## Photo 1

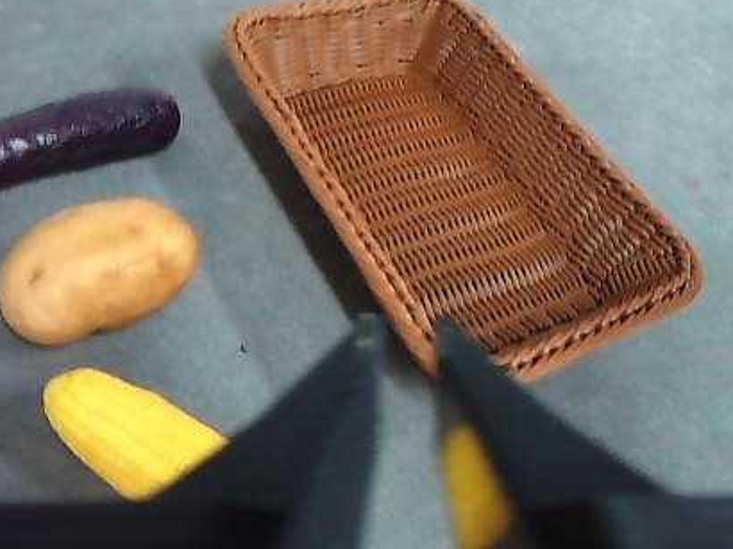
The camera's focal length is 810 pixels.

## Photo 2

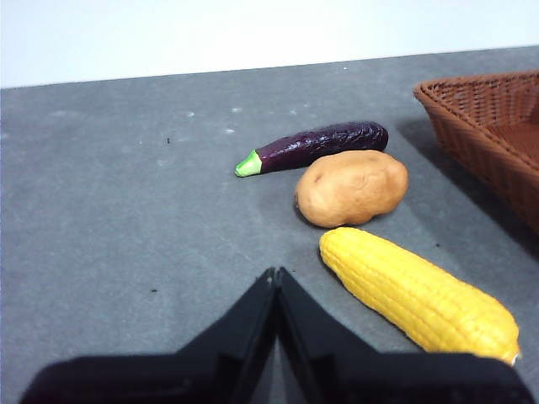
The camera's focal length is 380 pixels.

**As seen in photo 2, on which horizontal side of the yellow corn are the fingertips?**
Left.

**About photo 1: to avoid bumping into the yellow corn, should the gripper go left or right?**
Right.

